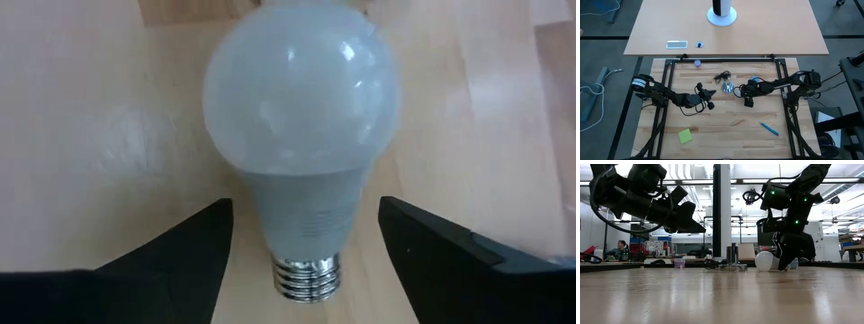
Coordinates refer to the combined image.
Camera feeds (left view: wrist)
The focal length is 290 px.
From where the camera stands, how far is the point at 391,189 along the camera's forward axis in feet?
0.420

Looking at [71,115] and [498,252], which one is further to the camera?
[71,115]

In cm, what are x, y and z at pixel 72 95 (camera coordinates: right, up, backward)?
(-7.6, 2.4, -10.3)

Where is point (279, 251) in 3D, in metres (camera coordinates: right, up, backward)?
(-0.003, -0.031, -0.104)

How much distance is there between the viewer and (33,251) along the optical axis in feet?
0.328

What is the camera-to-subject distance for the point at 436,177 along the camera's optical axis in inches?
5.22

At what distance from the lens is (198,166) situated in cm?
11.2

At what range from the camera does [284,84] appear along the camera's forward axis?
0.086 metres

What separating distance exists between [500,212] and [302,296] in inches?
4.17

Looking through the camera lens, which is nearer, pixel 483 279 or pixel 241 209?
pixel 483 279

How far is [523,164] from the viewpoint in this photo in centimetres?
14.3

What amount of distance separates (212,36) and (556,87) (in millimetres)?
170

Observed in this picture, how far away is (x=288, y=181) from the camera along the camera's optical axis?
0.089 metres

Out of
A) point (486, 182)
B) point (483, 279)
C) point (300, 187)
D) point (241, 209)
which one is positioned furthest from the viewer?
point (486, 182)

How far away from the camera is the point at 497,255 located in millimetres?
65

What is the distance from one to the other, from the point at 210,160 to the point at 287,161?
0.128 feet

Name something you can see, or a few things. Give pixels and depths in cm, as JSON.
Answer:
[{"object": "lightbulb", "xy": [301, 116], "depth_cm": 8.6}]

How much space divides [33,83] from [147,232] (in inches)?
2.53
